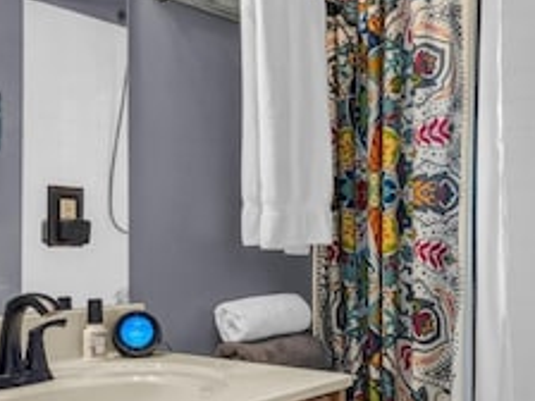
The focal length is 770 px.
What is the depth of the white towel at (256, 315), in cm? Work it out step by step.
Edges: (215, 327), (311, 308)
Real span ≈ 24.5 cm
Apparent span = √((311 - 215)² + (327 - 308)²) = 98 px
Distance from the camera = focal length · real span / apparent span = 770 · 24.5 / 98 = 192.5 cm
